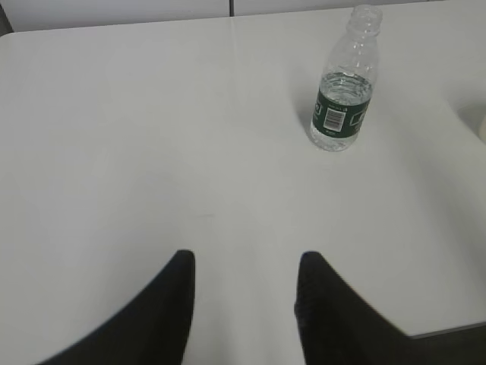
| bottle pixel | (x=343, y=91) |
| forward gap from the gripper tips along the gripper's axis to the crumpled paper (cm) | No crumpled paper in view. |
